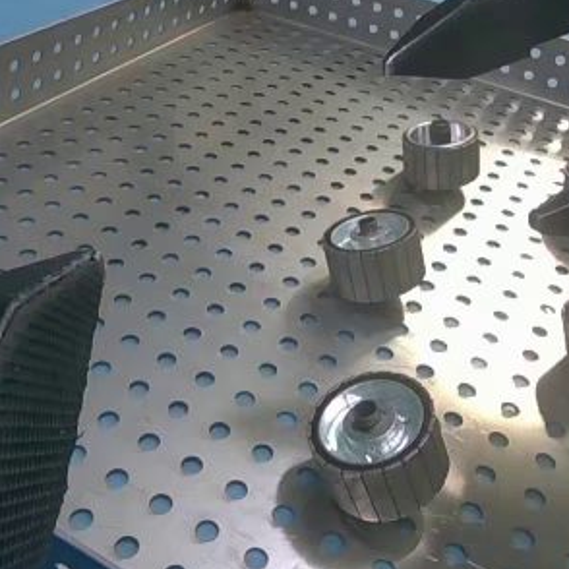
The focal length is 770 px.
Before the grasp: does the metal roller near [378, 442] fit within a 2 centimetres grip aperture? nope
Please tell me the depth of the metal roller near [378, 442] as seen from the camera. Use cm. ~19.6 centimetres
